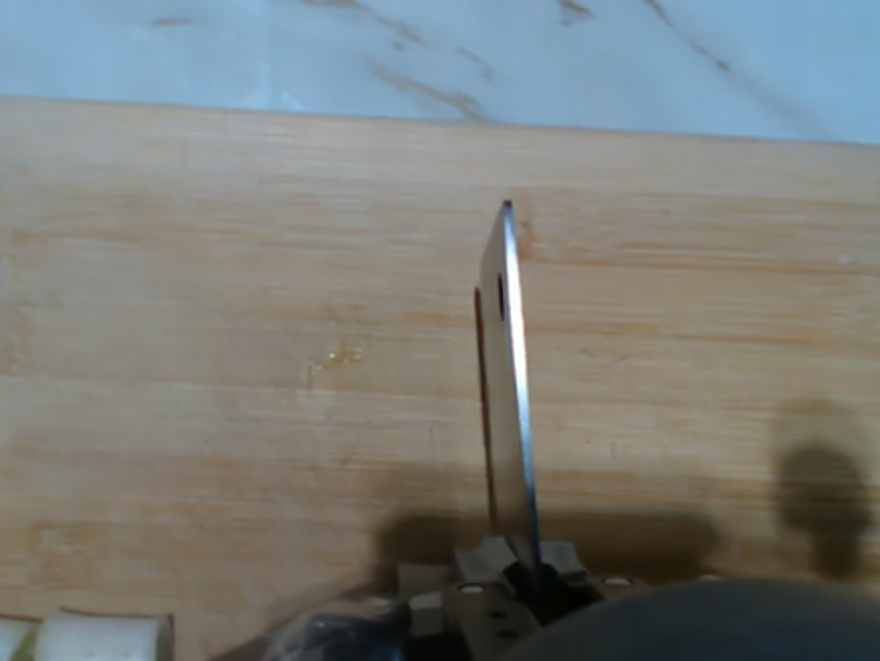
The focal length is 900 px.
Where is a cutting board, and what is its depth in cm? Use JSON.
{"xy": [132, 290], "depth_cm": 25.4}
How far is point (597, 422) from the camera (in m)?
0.258
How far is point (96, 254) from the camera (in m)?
0.253
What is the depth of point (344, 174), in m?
0.255
